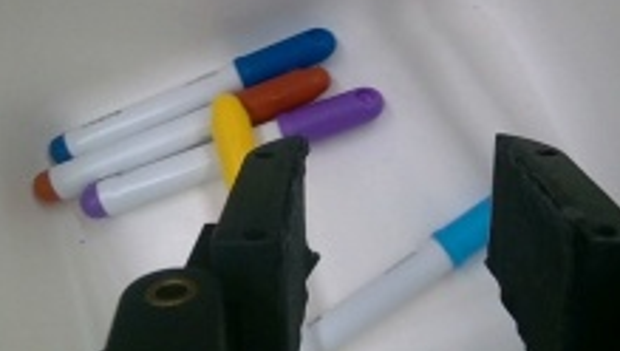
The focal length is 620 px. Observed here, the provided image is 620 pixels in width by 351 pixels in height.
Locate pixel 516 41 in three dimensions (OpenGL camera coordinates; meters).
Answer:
(0.093, 0.060, -0.268)

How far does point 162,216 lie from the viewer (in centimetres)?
26.9

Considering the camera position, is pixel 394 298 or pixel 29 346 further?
pixel 394 298

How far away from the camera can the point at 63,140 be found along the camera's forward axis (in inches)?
10.62

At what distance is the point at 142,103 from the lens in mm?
271

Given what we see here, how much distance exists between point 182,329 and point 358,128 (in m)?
0.215

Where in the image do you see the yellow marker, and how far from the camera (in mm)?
[230,134], 252 mm

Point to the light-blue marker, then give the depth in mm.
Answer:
(414,270), 251 mm

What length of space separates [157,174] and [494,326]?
152 millimetres

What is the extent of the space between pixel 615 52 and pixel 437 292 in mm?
117

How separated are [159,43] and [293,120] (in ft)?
0.213

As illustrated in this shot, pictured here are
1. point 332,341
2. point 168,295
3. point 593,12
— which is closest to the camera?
point 168,295

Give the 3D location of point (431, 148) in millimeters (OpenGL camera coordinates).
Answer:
(54, 12, -271)

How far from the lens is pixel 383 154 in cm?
27.2

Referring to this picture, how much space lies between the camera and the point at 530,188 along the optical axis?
84 mm

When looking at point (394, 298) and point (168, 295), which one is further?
point (394, 298)

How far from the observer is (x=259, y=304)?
2.99 inches

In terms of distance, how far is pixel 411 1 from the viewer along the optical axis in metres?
0.283

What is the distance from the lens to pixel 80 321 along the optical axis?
25.3cm
